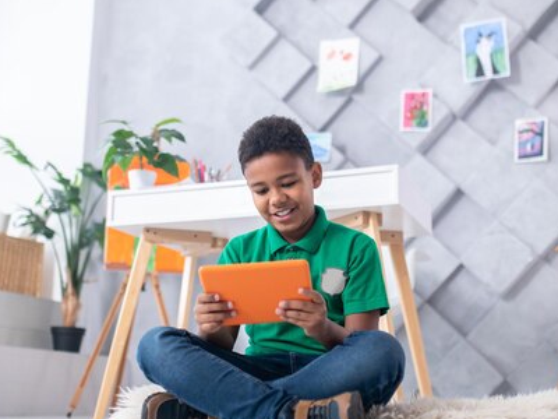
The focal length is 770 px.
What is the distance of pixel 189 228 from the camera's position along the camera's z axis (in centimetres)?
203

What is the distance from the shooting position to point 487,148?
266 cm

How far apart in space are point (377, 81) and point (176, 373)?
1.90m

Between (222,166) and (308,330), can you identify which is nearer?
(308,330)

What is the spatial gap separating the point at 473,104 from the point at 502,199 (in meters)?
0.36

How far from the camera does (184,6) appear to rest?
3.27 metres

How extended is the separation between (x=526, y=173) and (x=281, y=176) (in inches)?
60.9

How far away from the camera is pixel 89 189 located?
3044 millimetres

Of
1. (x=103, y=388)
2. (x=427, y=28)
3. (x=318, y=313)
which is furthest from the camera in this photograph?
(x=427, y=28)

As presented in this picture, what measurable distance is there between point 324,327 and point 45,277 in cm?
207

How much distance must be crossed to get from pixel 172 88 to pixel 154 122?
158 millimetres

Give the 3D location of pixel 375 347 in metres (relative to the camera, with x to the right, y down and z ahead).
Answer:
(0.15, 0.21, 1.16)

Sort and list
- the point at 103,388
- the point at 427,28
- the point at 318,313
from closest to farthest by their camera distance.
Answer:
the point at 318,313
the point at 103,388
the point at 427,28

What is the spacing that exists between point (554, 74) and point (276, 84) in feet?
3.33

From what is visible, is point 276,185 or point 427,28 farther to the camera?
point 427,28

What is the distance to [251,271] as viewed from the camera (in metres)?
1.11

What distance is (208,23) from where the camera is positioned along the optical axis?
321 cm

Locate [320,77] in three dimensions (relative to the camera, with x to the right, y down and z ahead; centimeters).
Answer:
(16, -50, 292)

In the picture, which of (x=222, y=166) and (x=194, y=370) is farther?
(x=222, y=166)

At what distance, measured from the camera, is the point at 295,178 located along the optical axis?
1.33 meters

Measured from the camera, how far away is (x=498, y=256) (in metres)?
2.58

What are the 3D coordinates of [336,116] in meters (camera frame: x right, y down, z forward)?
(0.22, -0.35, 2.89)

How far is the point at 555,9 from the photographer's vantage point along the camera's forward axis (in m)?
2.70
